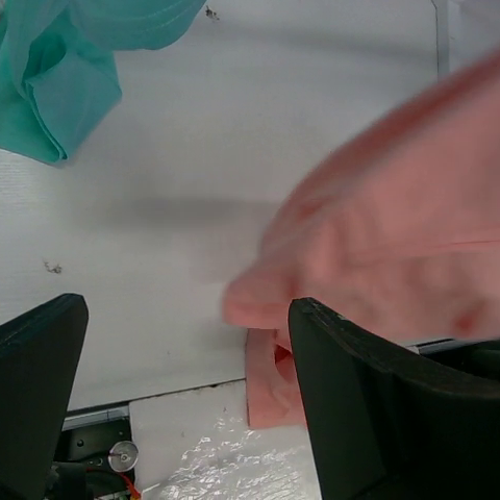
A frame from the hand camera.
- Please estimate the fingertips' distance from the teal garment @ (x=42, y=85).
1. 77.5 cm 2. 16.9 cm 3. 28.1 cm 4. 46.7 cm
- 3.
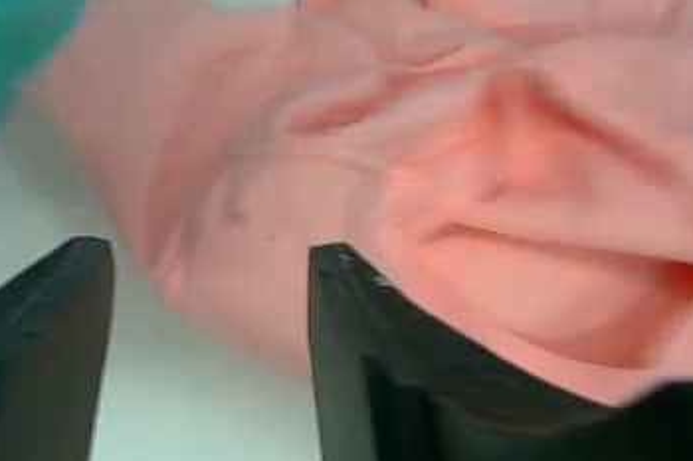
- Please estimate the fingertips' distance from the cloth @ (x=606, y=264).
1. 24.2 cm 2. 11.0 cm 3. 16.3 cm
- 1.
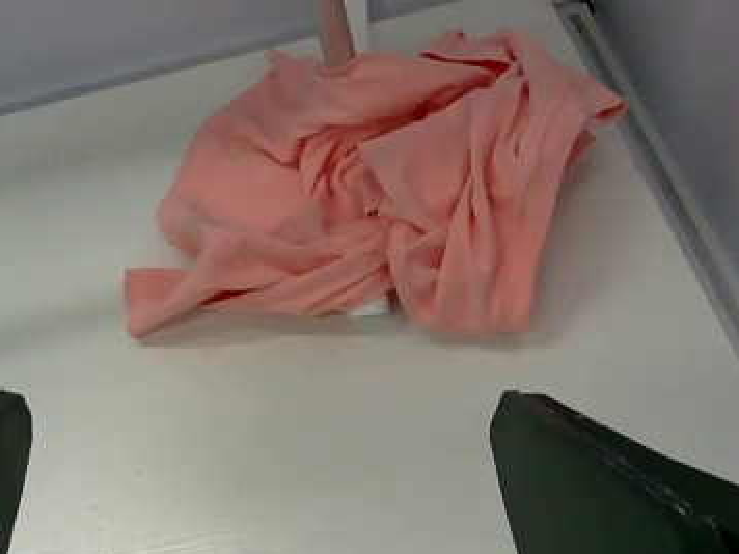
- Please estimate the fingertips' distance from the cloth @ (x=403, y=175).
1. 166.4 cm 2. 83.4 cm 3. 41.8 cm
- 3.
